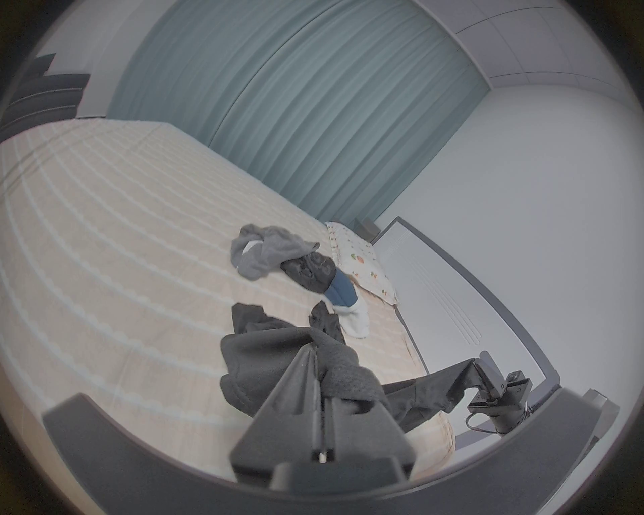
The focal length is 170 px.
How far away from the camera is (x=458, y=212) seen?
0.92 m

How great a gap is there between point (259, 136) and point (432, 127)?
1.60 meters

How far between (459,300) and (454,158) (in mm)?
1270

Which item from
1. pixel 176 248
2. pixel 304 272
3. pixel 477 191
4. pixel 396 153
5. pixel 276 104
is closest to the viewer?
pixel 176 248

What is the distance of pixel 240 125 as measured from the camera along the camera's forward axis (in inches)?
45.79

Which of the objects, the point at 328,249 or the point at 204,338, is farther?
the point at 328,249

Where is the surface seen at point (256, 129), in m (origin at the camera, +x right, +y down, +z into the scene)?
(-0.547, -1.063, 1.203)

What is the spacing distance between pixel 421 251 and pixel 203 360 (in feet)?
3.81

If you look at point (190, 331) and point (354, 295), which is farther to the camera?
point (354, 295)

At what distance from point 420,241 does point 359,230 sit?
698 mm

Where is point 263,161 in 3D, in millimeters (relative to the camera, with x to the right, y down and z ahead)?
(-503, -828, 1351)

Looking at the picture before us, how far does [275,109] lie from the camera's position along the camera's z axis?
1134mm

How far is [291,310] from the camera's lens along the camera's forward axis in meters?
0.45

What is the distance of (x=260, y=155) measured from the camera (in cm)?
132.0

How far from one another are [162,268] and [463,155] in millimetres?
1923

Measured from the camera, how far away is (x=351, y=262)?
0.87 m

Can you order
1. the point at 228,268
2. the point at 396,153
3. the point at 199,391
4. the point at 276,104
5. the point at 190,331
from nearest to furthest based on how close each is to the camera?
the point at 199,391 < the point at 190,331 < the point at 228,268 < the point at 276,104 < the point at 396,153

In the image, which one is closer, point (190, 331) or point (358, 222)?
point (190, 331)

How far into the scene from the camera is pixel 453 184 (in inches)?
41.28

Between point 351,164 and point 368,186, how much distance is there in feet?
0.90

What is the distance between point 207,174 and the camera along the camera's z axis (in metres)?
0.69

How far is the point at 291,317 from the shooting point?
1.421 feet

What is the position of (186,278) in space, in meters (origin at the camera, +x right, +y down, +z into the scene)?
(-0.278, 0.046, 0.303)
